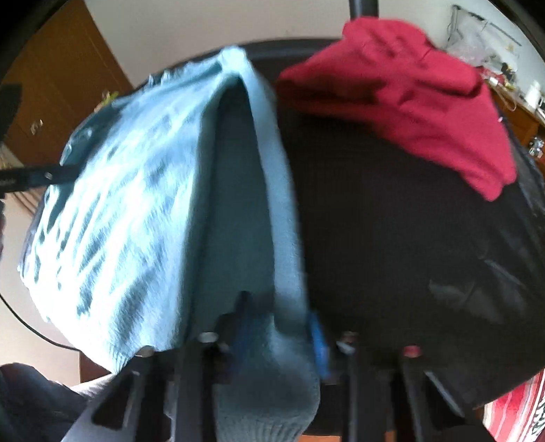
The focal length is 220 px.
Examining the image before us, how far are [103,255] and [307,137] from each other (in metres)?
0.215

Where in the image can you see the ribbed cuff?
(262,424)

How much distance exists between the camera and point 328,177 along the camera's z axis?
0.498 ft

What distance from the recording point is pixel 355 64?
0.432 ft

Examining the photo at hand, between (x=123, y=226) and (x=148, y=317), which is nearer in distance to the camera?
(x=148, y=317)

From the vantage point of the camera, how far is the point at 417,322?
9.4cm

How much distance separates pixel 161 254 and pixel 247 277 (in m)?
0.066

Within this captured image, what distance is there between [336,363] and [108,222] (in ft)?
0.746

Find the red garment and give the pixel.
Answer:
[414, 99]

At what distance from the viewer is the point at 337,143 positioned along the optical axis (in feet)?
0.549

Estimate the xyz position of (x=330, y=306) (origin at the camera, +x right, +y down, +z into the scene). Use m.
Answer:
(0.033, 0.048, 0.112)

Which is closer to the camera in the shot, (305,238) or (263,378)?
(263,378)

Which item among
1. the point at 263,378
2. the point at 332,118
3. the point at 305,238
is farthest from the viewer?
the point at 332,118

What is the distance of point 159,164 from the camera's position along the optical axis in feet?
0.621

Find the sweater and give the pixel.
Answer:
[142, 204]

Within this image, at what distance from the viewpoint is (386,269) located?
0.371 feet

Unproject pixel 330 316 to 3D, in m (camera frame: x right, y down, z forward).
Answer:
(0.033, 0.053, 0.109)

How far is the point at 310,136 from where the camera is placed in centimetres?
17.7

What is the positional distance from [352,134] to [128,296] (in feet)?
0.724

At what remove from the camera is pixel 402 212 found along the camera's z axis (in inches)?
5.02
